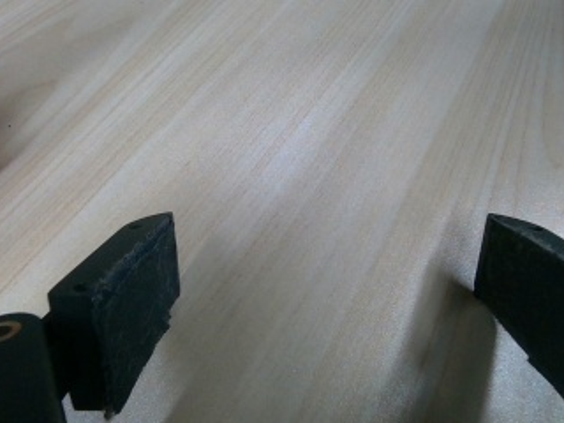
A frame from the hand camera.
How far does the point at (x=510, y=64) lie from the point of view of this shot in millimeters? Roughly is fine. -> 145 mm
Estimate the distance from the camera to the counter located at (x=318, y=115). Use millimeters. Roughly is fine. -> 135 mm
Estimate the distance from the camera to the point at (x=325, y=145). Use millimeters. Roughly is fine. -> 129 mm
Looking at this photo, is the point at (x=159, y=99) farther from the camera than the point at (x=92, y=356)? -> yep
What is the distance between the counter located at (x=318, y=115) and the point at (x=356, y=71), measured point to point in millimeters? Roughly is fine. -> 27 mm
Farther one, the point at (x=81, y=23) or the point at (x=99, y=131)? -> the point at (x=81, y=23)
